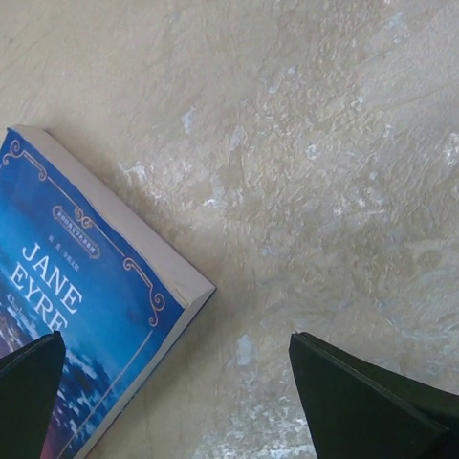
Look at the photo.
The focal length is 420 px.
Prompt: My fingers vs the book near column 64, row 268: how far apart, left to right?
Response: left 6.0 cm

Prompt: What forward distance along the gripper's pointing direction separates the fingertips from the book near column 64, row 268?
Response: 6.8 cm

